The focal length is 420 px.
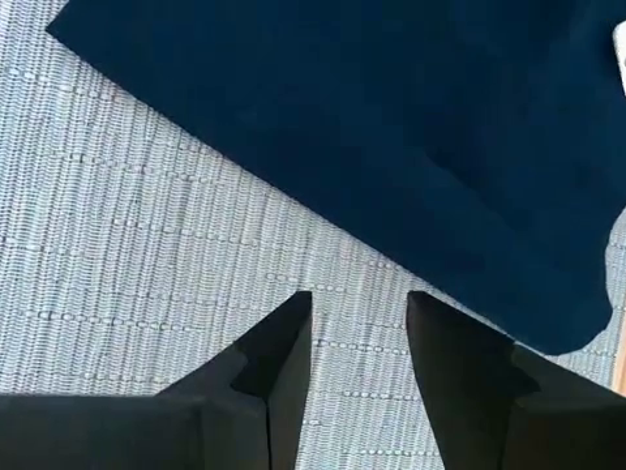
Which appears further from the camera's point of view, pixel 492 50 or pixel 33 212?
pixel 492 50

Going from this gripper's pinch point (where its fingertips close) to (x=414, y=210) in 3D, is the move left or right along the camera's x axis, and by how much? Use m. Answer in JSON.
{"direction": "right", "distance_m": 0.034}

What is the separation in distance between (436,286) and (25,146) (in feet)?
0.580

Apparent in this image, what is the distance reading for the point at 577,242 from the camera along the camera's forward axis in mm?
219

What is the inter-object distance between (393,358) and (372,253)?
0.162 feet

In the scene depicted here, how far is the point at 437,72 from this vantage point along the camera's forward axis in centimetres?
19.7

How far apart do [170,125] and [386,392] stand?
148 mm

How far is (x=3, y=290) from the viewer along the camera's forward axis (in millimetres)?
152

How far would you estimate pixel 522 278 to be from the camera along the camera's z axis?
0.209 m

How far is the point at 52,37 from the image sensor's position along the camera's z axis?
15.7 cm

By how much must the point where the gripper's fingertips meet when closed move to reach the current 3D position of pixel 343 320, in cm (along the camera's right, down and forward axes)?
(0.1, 1.8, 7.7)

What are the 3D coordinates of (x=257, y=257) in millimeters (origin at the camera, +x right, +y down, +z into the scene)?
(-23, 10, 177)

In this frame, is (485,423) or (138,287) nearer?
(485,423)

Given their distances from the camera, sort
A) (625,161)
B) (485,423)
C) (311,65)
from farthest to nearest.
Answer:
(625,161)
(311,65)
(485,423)

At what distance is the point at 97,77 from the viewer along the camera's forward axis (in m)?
0.161

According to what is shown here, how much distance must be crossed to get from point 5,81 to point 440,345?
17.1 cm

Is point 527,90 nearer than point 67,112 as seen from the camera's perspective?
No

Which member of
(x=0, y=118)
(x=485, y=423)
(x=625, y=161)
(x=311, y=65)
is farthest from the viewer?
(x=625, y=161)

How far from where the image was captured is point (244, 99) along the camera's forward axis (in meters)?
0.174

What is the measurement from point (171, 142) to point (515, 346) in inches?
5.64

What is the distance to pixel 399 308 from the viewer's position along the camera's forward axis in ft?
0.636

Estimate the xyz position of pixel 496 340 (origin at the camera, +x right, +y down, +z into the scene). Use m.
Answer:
(0.033, 0.019, 0.076)

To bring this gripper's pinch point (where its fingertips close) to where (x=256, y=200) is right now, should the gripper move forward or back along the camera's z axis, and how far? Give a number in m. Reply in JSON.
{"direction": "forward", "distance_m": 0.068}

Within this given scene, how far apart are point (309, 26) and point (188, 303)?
0.419 ft

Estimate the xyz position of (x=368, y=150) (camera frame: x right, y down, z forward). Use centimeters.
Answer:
(2.5, -3.8, 18.9)

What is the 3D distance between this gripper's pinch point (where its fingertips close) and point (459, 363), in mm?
37

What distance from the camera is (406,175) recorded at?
19.3 centimetres
